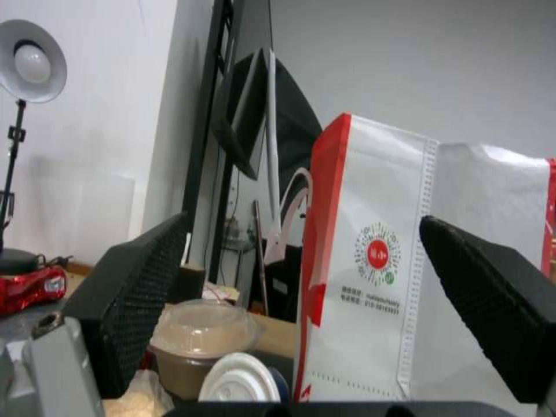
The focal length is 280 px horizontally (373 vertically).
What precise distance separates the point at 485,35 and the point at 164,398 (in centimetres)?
369.5

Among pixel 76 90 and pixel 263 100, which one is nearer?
pixel 76 90

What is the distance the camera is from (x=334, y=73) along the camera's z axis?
284.8cm

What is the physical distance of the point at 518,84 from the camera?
9.157 feet

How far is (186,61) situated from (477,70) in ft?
9.983

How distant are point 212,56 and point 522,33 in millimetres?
3416

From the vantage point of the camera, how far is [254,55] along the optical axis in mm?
1026

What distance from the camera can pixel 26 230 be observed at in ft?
2.759

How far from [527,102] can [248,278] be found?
3.072 m

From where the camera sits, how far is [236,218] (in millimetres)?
2739

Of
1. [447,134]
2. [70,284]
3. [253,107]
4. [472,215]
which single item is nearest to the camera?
[472,215]

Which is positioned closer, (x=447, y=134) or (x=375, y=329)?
(x=375, y=329)

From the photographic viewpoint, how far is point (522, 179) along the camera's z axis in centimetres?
24.9

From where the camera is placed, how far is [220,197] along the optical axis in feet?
4.849

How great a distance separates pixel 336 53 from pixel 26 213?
2.719m

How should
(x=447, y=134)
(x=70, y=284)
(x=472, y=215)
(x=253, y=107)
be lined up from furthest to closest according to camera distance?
(x=447, y=134), (x=253, y=107), (x=70, y=284), (x=472, y=215)

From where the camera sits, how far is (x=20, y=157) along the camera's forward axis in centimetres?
84.9

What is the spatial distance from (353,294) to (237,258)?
1.631 m

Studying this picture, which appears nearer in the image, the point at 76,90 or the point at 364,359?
the point at 364,359

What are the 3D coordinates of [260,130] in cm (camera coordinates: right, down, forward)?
(-9.7, -30.5, 142.4)

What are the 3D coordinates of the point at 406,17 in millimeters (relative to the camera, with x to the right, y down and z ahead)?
(1311, -1502, 2872)

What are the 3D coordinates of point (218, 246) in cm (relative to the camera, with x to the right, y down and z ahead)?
(-33.0, 14.5, 149.2)

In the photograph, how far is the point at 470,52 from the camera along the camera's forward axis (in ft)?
9.274
